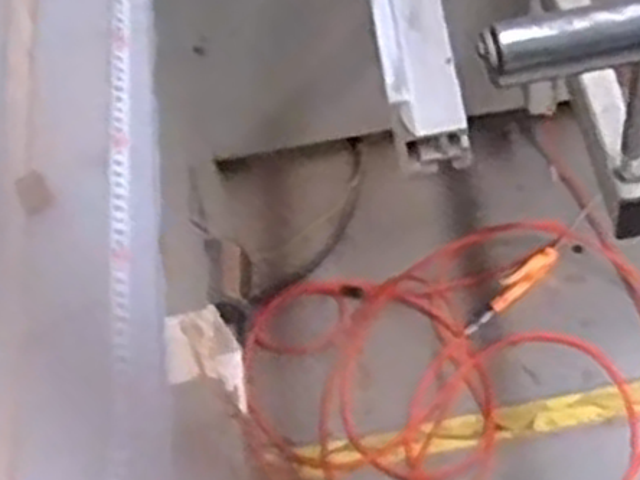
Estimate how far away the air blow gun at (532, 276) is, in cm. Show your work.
Endpoints: (465, 334), (579, 241)
Actual size ≈ 23.3 cm
Apparent size = sqrt((579 - 465)^2 + (334 - 241)^2) = 147 px
Focal length ≈ 1040 px
Depth = focal length * actual size / apparent size = 1040 * 23.3 / 147 = 164.8 cm
